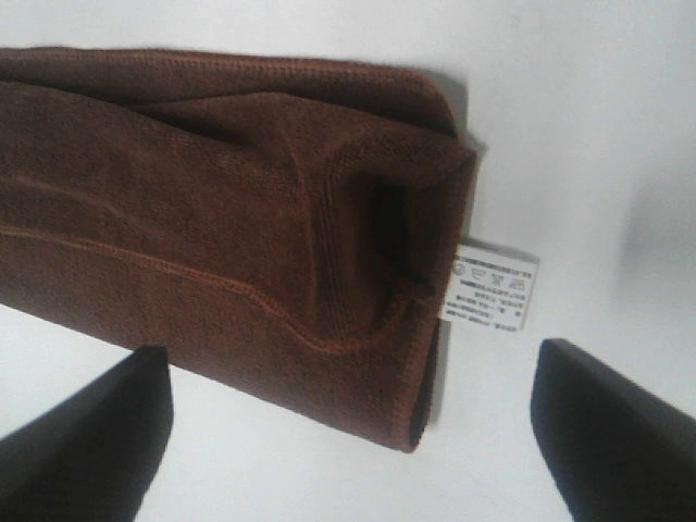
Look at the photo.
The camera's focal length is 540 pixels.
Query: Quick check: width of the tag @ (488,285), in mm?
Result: roughly 25 millimetres
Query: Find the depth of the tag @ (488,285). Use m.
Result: Approximately 0.176 metres.
